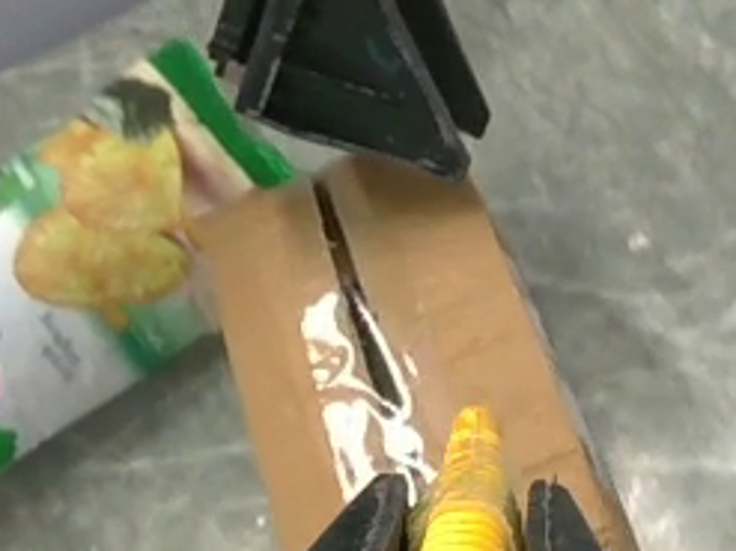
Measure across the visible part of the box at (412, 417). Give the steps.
Real size ~ 11.1 cm
Endpoints: (264, 475), (553, 363)
Size in pixels = sqrt((553 - 264)**2 + (475 - 363)**2) = 310 px
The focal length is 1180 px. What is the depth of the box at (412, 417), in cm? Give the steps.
Distance = focal length * real size / size in pixels = 1180 * 11.1 / 310 = 42.3 cm
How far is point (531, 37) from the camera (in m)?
0.675
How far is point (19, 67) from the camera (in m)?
0.768
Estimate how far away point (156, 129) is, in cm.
60.7
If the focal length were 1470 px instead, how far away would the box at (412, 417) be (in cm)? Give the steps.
Distance = focal length * real size / size in pixels = 1470 * 11.1 / 310 = 52.6 cm
